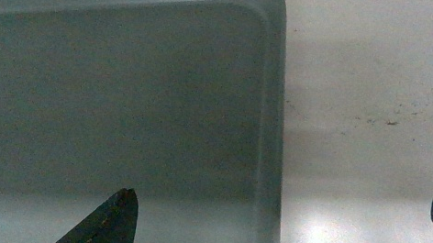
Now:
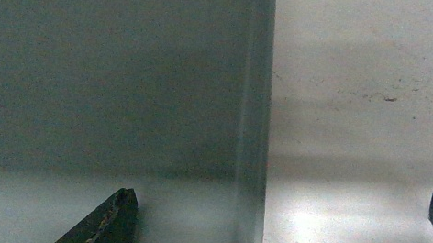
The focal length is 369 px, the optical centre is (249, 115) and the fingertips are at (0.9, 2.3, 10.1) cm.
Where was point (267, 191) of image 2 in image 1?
[282, 207]
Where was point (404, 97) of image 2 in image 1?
[404, 121]
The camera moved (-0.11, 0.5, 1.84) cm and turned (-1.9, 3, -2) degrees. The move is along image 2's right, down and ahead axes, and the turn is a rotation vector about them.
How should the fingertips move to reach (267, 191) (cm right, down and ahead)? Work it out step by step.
In image 1: (282, 207)
Lens distortion: small
With the camera's turn undone = (282, 207) rotated by (1.9, -3, 2) degrees = (259, 195)
Parallax in x = 259 − 267 = -8 px, too small to triangulate
Depth ≈ 10.8 cm
Right of the camera = (x − centre x) × depth ÷ focal length = (267 − 249) × 10.8 ÷ 369 = 0.5 cm
Down from the camera = (y − centre y) × depth ÷ focal length = (191 − 115) × 10.8 ÷ 369 = 2.2 cm
Offset = (right, down, depth) − fingertips = (0.5, 2.2, 10.8) − (0.9, 2.3, 10.1) = (-0.4, -0.1, 0.7) cm
If I closed now, would that point be between the fingertips? maybe
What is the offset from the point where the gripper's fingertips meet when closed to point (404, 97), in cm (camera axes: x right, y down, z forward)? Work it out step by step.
In image 1: (404, 121)
Lens distortion: small
With the camera's turn undone = (404, 121) rotated by (1.9, -3, 2) degrees = (382, 114)
Parallax in x = 382 − 404 = -22 px
Pixels from centre = 382 − 249 = 133 px
Depth = (focal length × move right − pixels from centre × move ahead) ÷ parallax = (369 × (-0.11) − 133 × 1.84) ÷ (-22) = (-40.59 − 244.72) ÷ (-22) = -285.31 ÷ (-22) = 13.0 cm
Right of the camera = (x − centre x) × depth ÷ focal length = (404 − 249) × 13.0 ÷ 369 = 5.5 cm
Down from the camera = (y − centre y) × depth ÷ focal length = (97 − 115) × 13.0 ÷ 369 = -0.6 cm
Offset = (right, down, depth) − fingertips = (5.5, -0.6, 13.0) − (0.9, 2.3, 10.1) = (4.6, -2.9, 2.9) cm
If I closed now, would that point be between the fingertips? no
